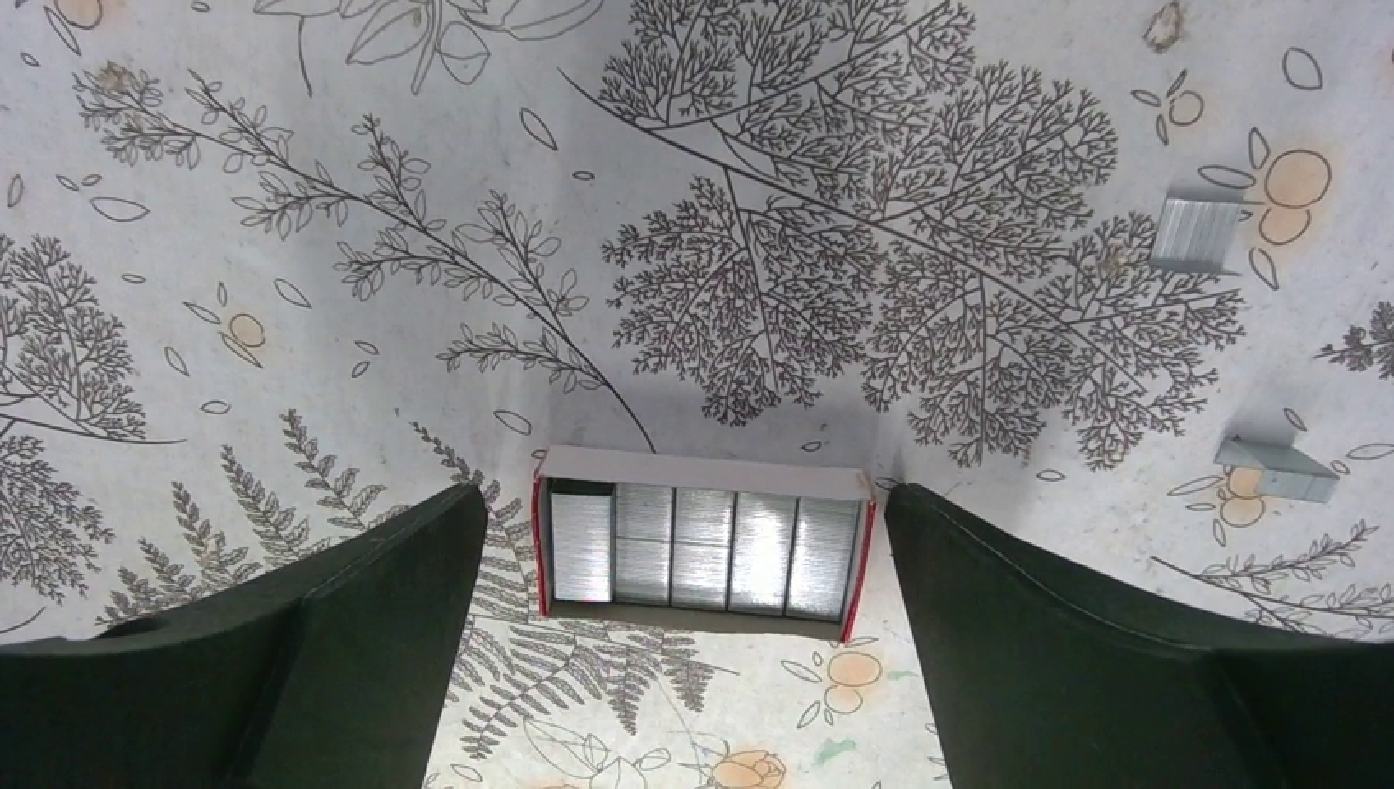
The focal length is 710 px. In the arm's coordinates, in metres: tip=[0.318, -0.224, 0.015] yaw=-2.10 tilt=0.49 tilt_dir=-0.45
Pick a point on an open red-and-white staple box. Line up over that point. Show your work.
Open red-and-white staple box: at (704, 544)
Spot straight below the gripper: (689, 490)
Gap right in the image ≈ 0.003 m
Gap up in the image ≈ -0.012 m
Image right, in the arm's axes = (cos(yaw), sin(yaw)) = (cos(-2.10), sin(-2.10)) = (-0.505, -0.863)
Image up, in the arm's axes = (-sin(yaw), cos(yaw)) = (0.863, -0.505)
Move = gap right × image right + gap up × image up = 0.003 × (-0.505, -0.863) + (-0.012) × (0.863, -0.505) = (-0.012, 0.003) m
New position = tip + move = (0.318, -0.224) + (-0.012, 0.003) = (0.306, -0.221) m
Distance to move = √((-0.012)² + 0.003²) = 0.012 m
Lined up to begin with (within 0.02 m)? 0.012 < 0.02, so yes
